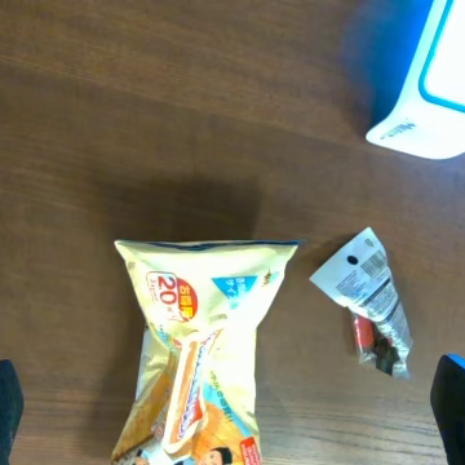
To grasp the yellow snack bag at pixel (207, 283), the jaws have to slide left.
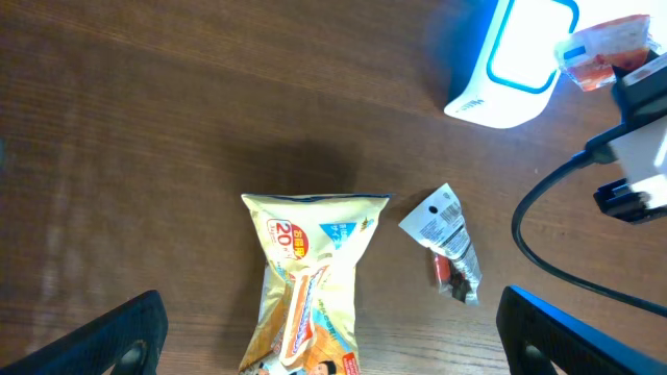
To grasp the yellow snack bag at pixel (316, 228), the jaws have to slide left.
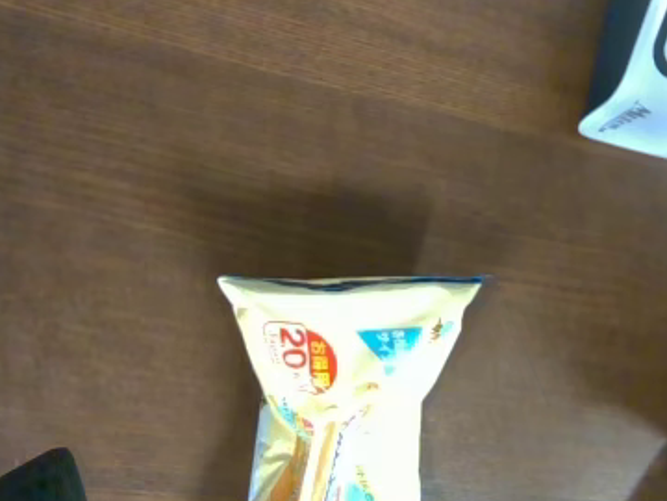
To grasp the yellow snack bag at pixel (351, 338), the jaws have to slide left.
